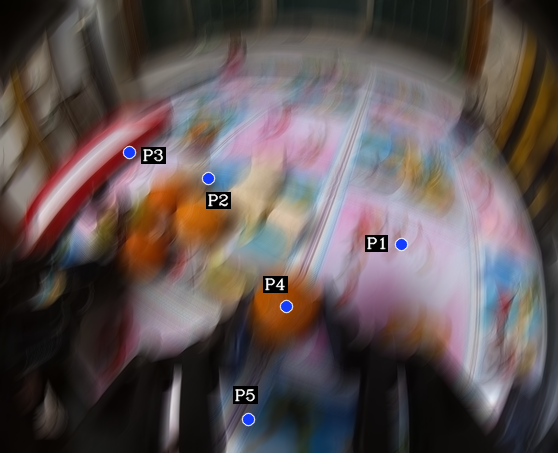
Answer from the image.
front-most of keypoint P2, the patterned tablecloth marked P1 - the patterned tablecloth marked P1
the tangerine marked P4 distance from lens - 9.7 cm
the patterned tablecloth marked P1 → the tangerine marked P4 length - 10.6 cm
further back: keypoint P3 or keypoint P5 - keypoint P3
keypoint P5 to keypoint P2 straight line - 19.9 cm
